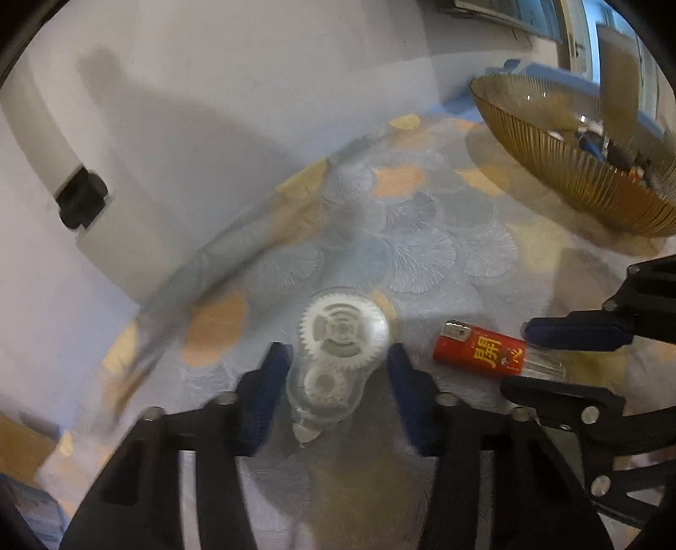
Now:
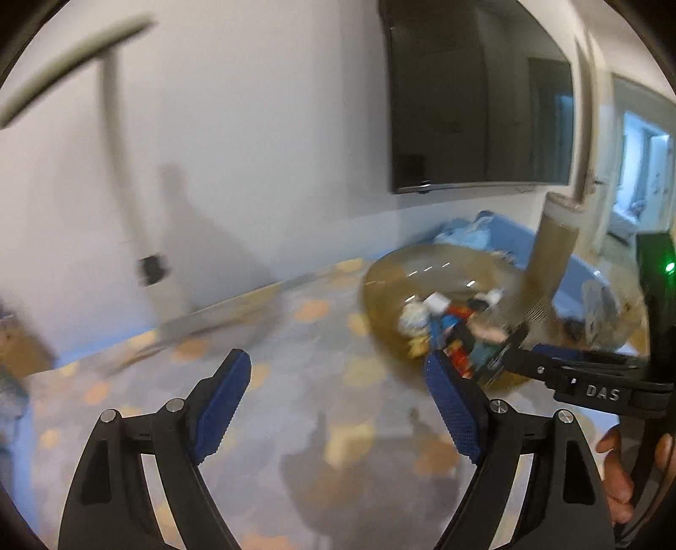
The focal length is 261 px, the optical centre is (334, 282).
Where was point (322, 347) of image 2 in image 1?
[458, 224]
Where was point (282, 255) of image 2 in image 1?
[308, 126]
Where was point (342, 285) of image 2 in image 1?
[413, 143]
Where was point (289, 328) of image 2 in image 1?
[381, 216]
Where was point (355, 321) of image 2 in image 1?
[472, 177]
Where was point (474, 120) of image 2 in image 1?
out of view
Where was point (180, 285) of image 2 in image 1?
[157, 231]
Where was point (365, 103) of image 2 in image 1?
out of view
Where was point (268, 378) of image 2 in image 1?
[404, 315]
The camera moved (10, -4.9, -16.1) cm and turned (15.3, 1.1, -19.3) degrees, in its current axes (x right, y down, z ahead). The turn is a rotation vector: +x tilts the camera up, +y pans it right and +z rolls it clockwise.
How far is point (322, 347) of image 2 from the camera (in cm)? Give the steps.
Match in image 1: (458, 224)
Lens distortion: too large to triangulate
Estimated depth ~ 32.5 cm
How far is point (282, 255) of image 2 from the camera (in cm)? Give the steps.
Match in image 1: (308, 126)
Lens distortion: too large to triangulate
Estimated depth ~ 42.6 cm
